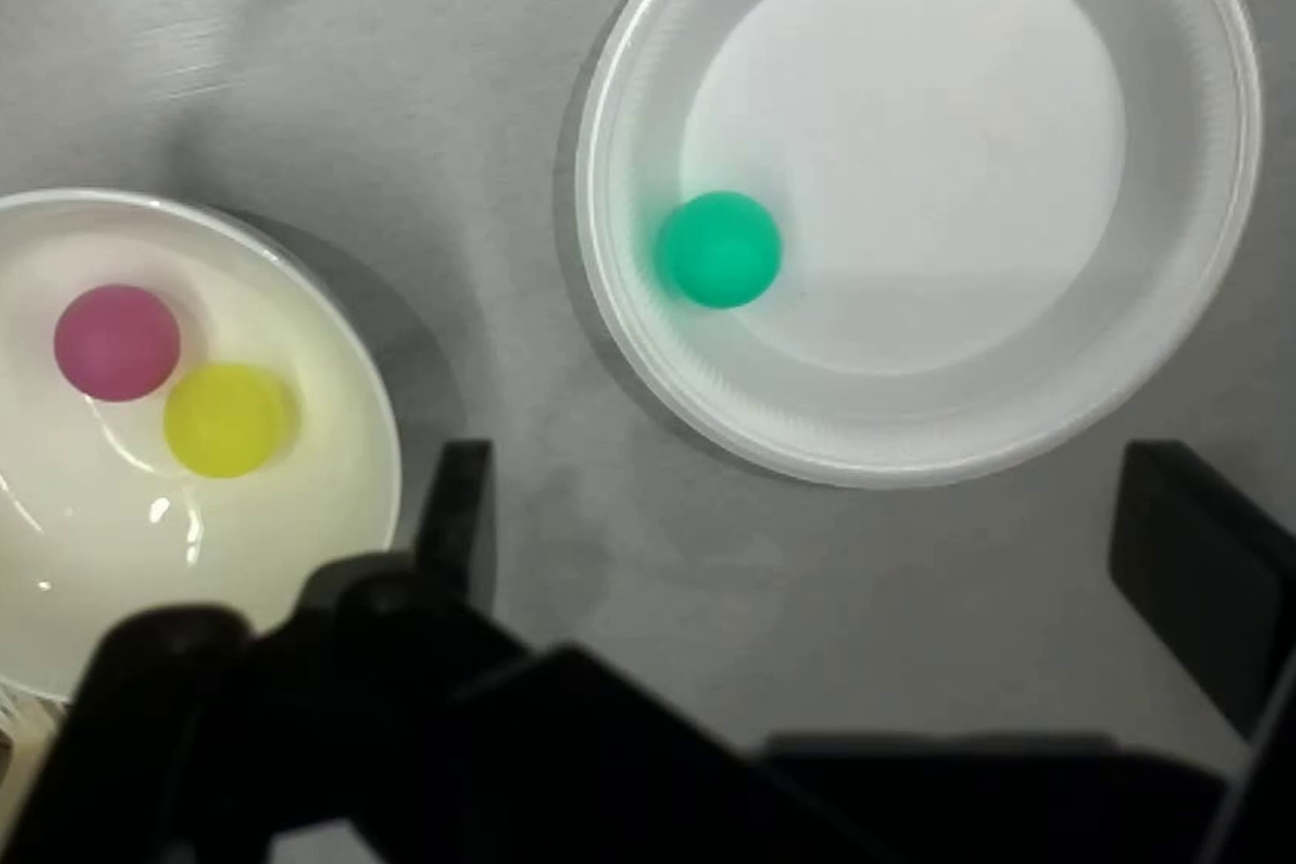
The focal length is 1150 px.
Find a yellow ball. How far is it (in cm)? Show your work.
Pixel: (226, 401)
Edge pixels: (164, 421), (289, 421)
Apparent span = 289 − 164 = 125 px
Physical span ≈ 4.1 cm
Depth = focal length × physical span ÷ apparent span = 1150 × 4.1 ÷ 125 = 37.7 cm
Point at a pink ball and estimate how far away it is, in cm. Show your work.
Pixel: (113, 330)
Edge pixels: (117, 285), (117, 401)
Apparent span = 401 − 285 = 116 px
Physical span ≈ 3.8 cm
Depth = focal length × physical span ÷ apparent span = 1150 × 3.8 ÷ 116 = 37.7 cm
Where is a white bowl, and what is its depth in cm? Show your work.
Pixel: (930, 51)
Edge pixels: (578, 153), (1257, 153)
Apparent span = 1257 − 578 = 679 px
Physical span ≈ 22.2 cm
Depth = focal length × physical span ÷ apparent span = 1150 × 22.2 ÷ 679 = 37.6 cm
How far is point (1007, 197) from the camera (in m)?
0.406
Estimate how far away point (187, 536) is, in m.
0.427
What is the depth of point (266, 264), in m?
0.360
